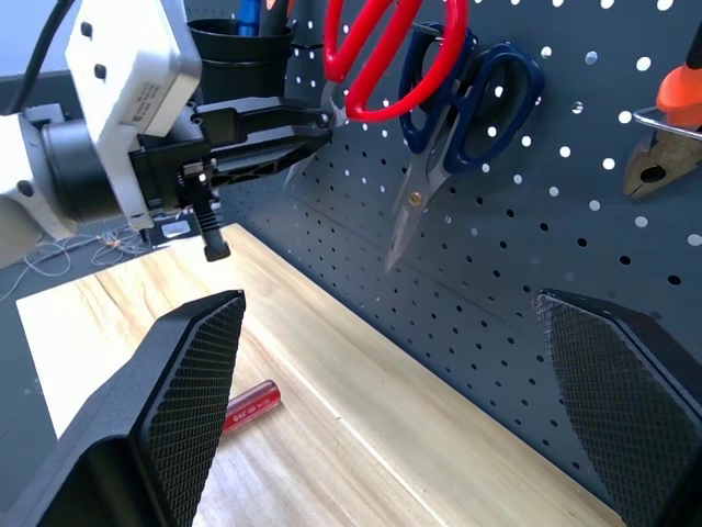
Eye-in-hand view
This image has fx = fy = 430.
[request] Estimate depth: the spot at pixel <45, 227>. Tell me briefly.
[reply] The depth is 19.5 cm.
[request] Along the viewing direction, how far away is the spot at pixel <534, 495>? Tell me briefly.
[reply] That's 30.5 cm.
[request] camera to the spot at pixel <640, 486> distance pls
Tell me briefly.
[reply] The spot at pixel <640, 486> sits about 6.9 cm away.
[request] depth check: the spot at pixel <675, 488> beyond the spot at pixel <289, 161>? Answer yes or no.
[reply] No.
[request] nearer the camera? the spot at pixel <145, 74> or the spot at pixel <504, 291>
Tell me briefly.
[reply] Closer: the spot at pixel <145, 74>
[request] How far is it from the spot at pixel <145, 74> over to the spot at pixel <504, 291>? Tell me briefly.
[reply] I'd say 25.2 cm.
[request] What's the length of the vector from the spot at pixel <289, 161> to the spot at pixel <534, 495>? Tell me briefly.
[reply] About 28.5 cm, straight-line.
